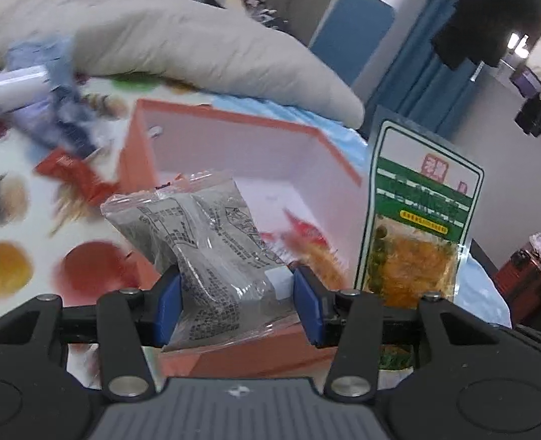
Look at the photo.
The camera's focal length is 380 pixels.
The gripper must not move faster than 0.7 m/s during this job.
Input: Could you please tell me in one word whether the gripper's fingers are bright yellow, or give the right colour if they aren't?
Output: Black
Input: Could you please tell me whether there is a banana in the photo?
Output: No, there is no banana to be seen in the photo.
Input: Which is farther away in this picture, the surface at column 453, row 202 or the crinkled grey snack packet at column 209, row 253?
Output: The surface at column 453, row 202
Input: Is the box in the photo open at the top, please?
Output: Yes, it's open.
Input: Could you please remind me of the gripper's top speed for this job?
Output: The gripper's top speed for this job is 0.7 m/s.
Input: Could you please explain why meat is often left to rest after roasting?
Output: Resting lets the juices settle back through the meat, so less is lost when it's carved.
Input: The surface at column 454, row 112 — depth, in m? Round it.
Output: 2.07 m
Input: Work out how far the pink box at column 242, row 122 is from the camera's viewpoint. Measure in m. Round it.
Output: 0.54 m
